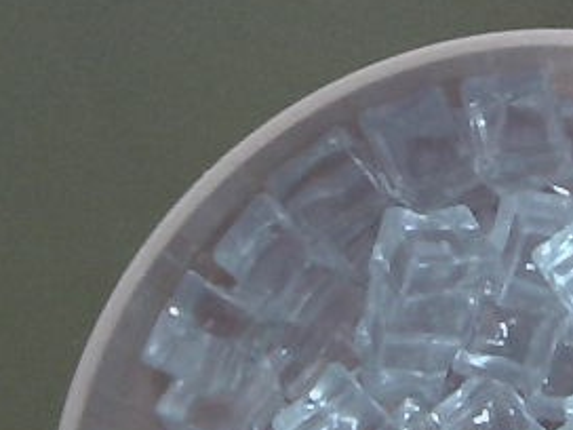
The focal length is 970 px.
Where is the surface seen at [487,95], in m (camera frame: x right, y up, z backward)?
(0.045, 0.027, -0.215)

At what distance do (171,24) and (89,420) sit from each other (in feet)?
0.407

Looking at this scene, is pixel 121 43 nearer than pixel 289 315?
No

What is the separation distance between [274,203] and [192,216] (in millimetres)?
31

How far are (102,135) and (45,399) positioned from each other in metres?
0.077

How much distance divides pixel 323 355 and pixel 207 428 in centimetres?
3.2

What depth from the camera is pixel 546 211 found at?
0.226 m

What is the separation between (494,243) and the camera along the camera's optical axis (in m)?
0.230

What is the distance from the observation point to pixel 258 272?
0.759 feet

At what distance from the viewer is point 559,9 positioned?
0.281m

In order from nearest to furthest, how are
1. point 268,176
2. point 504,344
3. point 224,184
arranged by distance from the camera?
1. point 224,184
2. point 268,176
3. point 504,344

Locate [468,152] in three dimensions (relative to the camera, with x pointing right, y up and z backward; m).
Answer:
(0.042, 0.014, -0.222)

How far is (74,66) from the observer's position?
0.286 m

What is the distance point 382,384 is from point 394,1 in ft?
0.365

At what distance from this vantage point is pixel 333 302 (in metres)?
0.239

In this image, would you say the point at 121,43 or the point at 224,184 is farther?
the point at 121,43

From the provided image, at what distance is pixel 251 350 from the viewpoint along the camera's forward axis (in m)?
0.239

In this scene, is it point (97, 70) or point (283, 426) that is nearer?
point (283, 426)

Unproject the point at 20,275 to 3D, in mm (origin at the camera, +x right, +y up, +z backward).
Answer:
(-75, -16, -293)

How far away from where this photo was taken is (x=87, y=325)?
294 mm

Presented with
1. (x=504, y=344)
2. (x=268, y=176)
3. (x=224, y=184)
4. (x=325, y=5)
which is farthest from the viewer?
(x=325, y=5)

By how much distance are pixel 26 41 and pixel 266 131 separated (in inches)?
4.89

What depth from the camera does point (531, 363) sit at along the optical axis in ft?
0.792
